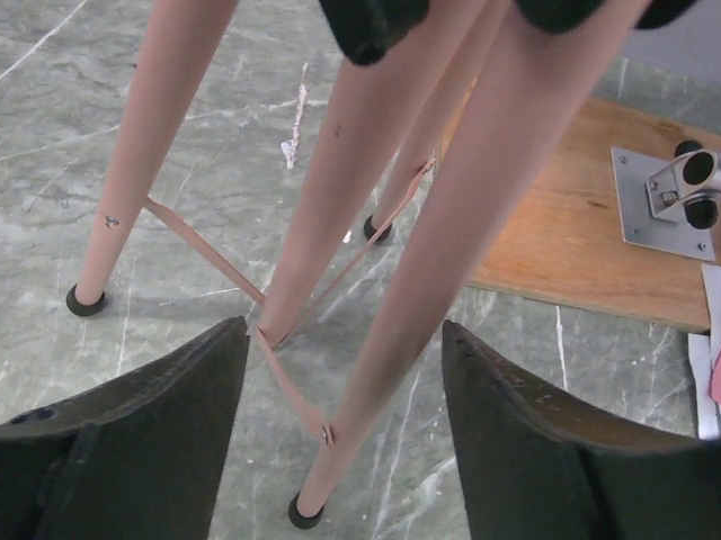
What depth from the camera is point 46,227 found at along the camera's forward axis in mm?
307

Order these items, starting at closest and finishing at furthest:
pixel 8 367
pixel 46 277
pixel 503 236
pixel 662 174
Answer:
pixel 8 367, pixel 46 277, pixel 503 236, pixel 662 174

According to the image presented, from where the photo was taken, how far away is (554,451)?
62mm

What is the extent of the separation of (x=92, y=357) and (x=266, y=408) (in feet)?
0.354

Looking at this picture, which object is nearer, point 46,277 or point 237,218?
point 46,277

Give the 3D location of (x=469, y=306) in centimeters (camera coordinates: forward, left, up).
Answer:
(37.1, -8.3, -2.8)

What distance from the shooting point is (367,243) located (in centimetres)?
36.0

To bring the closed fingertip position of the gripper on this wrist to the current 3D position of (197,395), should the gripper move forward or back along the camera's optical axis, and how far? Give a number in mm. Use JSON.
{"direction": "back", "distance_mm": 44}

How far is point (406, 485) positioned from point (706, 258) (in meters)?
0.345

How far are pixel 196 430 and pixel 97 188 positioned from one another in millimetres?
276

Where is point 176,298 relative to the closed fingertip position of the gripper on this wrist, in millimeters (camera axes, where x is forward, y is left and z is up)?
(165, 113, 0)

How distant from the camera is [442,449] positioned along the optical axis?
327mm

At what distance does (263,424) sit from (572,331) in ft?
0.824

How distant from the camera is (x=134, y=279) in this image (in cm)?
31.1

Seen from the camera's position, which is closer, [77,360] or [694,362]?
[77,360]

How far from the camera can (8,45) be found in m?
0.342

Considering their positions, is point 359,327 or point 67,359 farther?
point 359,327

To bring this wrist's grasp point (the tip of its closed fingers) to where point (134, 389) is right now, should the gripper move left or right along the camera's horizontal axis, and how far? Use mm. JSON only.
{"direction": "left", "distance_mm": 36}

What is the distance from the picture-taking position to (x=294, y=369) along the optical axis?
31.9 centimetres

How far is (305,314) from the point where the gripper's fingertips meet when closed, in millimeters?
186

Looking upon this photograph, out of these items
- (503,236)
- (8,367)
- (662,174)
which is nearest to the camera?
(8,367)

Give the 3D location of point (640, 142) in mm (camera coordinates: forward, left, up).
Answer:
(469, -273, 124)

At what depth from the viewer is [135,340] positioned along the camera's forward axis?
0.980 ft

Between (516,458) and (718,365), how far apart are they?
1.400ft

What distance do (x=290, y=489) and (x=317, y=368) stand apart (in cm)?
7.6

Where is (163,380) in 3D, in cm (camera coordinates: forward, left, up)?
(9.4, 3.8, -2.1)

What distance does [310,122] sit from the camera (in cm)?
38.9
